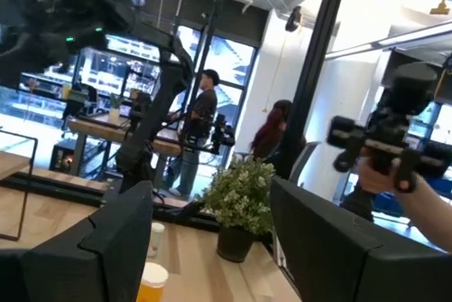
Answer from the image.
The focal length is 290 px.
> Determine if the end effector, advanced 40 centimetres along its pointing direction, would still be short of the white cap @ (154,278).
no
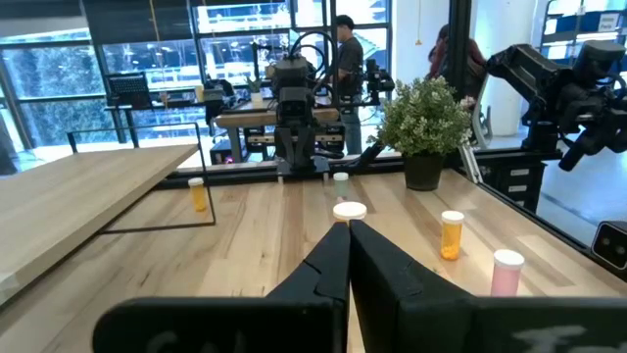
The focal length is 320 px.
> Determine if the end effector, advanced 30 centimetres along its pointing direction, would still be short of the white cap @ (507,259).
no
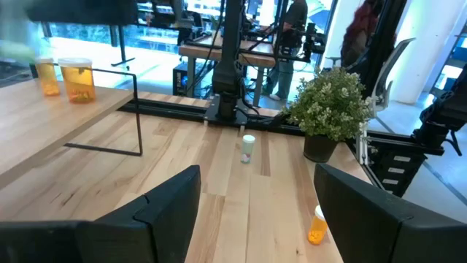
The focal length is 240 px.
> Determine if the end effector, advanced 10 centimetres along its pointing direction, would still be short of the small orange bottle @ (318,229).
yes
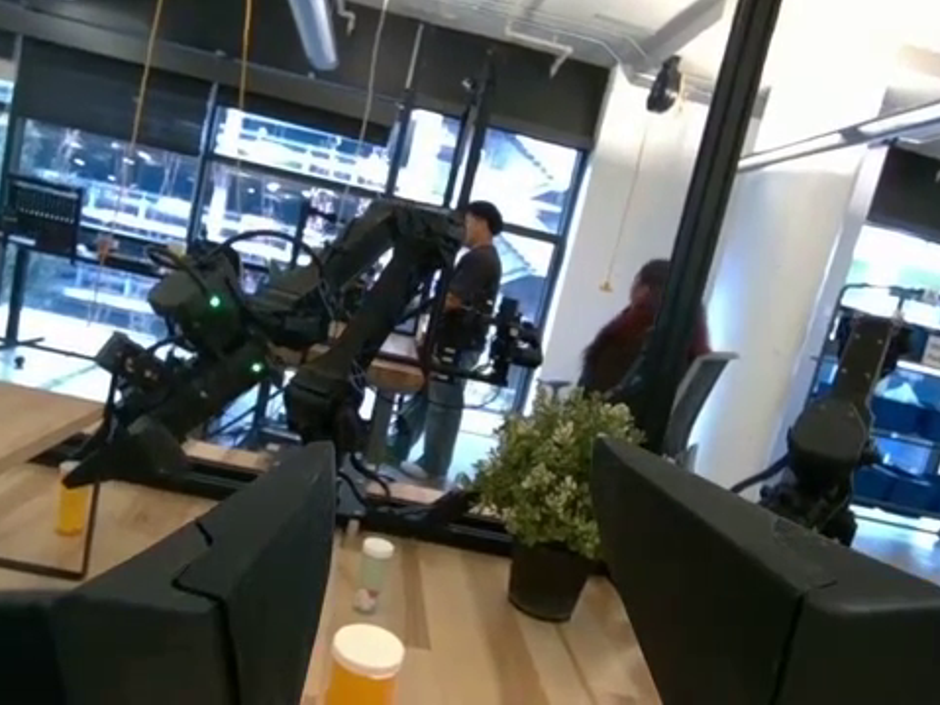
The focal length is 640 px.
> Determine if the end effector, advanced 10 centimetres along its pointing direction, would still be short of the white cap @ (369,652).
yes
